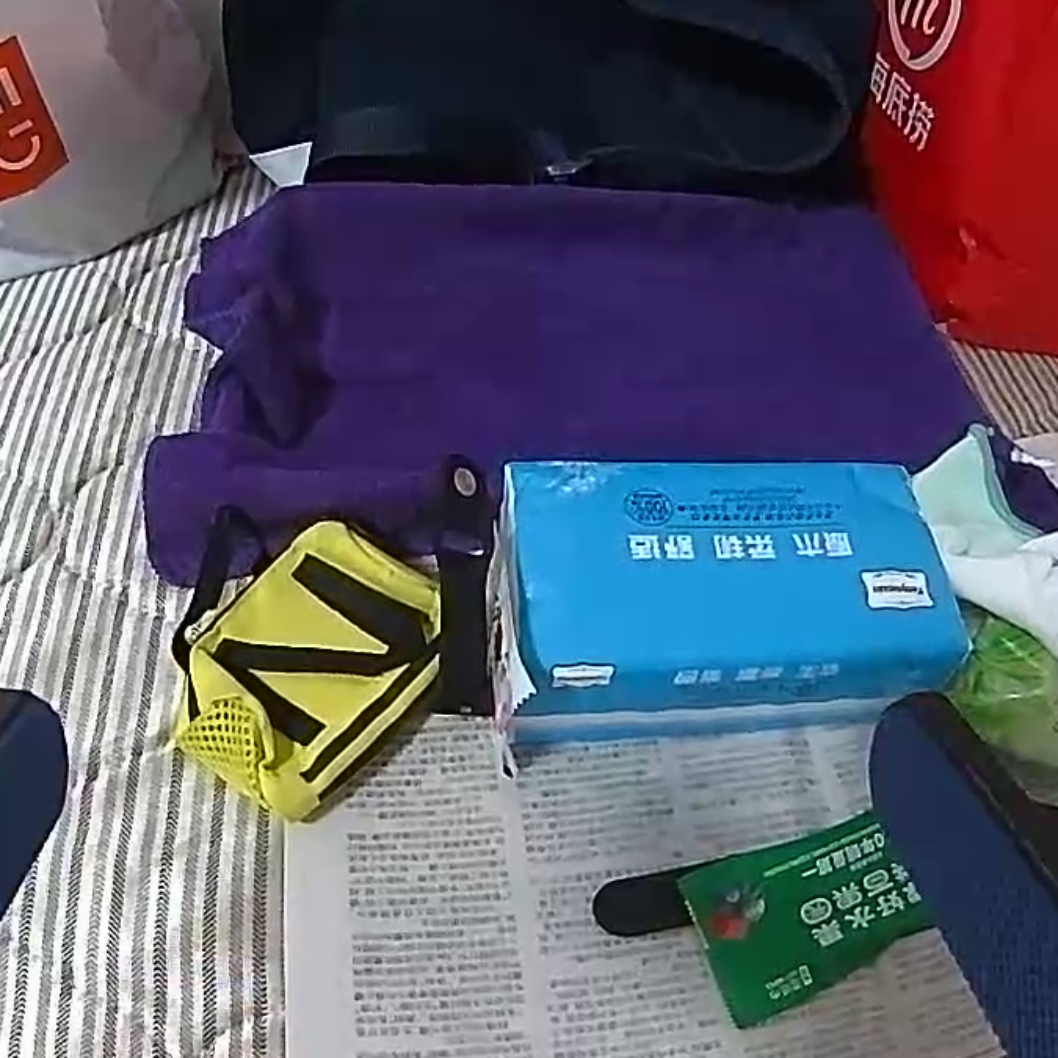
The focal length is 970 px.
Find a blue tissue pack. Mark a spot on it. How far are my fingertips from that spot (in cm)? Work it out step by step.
Where the fingertips would meet: pixel (469, 674), depth ≈ 13.1 cm
Blue tissue pack: pixel (655, 596), depth ≈ 29.6 cm
Forward = object depth - fingertip depth = 29.6 - 13.1 = 16.5 cm
Right of the fingertips ≈ 5.8 cm
Down from the fingertips ≈ 2.0 cm
Total distance = sqrt(forward^2 + right^2 + down^2) = sqrt(16.5^2 + 5.8^2 + 2.0^2) = 17.6 cm
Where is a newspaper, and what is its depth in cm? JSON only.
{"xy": [464, 1021], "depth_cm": 24.8}
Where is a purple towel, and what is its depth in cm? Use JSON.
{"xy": [394, 328], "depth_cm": 46.3}
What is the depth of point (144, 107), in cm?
46.7
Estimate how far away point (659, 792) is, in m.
0.307
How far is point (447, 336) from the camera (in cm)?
46.1
